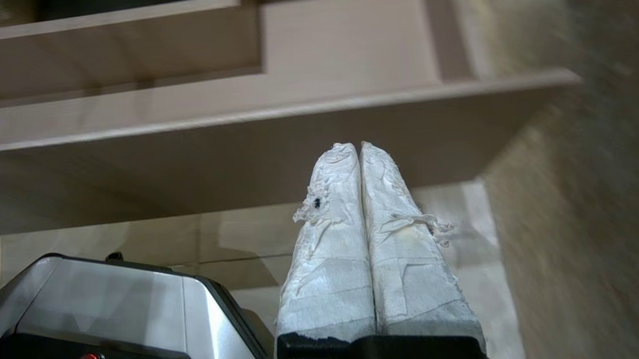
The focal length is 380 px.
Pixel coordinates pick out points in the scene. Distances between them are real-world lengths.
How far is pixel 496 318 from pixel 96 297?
2.021ft

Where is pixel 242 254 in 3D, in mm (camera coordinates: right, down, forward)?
(-149, 143, 725)

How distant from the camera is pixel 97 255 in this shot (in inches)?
30.02

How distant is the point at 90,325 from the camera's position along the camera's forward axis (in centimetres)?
47.4

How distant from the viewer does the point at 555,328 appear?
55.6 centimetres

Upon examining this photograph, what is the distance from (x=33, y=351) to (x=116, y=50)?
39.1 cm

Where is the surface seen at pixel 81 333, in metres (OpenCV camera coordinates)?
(-0.299, 0.193, 0.472)

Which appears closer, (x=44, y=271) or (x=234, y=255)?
(x=44, y=271)

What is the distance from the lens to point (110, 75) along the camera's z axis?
1.764 ft

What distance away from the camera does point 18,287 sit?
1.625 feet

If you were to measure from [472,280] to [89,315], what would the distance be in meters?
0.59

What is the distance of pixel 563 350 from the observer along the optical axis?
53.6cm

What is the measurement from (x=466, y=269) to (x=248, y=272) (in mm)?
400

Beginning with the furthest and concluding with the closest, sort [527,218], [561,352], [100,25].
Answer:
[527,218] > [561,352] > [100,25]

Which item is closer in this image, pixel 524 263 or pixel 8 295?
pixel 8 295

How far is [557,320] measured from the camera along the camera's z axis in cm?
55.4

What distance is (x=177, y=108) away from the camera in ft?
1.77

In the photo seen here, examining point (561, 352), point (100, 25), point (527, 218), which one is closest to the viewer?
point (100, 25)

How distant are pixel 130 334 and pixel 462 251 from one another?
21.39 inches

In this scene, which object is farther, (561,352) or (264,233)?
(264,233)

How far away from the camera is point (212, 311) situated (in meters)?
0.47

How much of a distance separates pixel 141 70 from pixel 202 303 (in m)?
0.33

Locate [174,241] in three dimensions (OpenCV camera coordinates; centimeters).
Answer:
(-28.8, 12.3, 74.9)
